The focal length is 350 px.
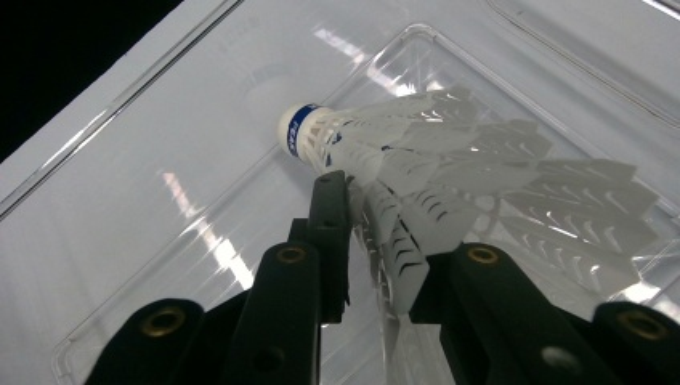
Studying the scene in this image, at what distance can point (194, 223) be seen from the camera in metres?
0.179

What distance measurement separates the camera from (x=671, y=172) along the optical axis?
0.136m

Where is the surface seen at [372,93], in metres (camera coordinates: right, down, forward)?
(0.017, -0.049, 0.175)

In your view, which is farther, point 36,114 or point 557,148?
point 36,114

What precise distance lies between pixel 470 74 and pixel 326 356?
145 mm

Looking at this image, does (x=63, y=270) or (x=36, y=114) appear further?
(x=36, y=114)

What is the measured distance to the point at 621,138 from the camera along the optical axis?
144 mm

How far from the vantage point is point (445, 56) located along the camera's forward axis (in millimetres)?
172

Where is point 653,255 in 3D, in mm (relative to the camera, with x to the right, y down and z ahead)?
(111, 23, 123)

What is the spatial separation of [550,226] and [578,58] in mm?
84

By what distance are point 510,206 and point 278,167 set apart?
0.108 meters

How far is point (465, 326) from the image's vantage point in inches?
2.40

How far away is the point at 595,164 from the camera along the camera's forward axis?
13.5cm

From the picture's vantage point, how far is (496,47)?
0.168m

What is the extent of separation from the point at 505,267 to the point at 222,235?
0.456 feet

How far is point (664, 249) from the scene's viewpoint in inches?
5.11
